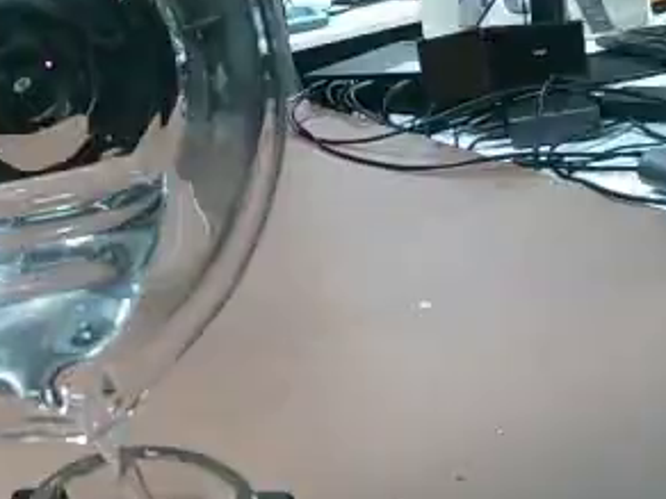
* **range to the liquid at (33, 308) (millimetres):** 188
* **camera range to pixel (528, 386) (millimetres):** 480
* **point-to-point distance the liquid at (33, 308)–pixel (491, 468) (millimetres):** 278
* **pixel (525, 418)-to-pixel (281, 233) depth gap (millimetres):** 321
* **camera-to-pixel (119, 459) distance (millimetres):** 153
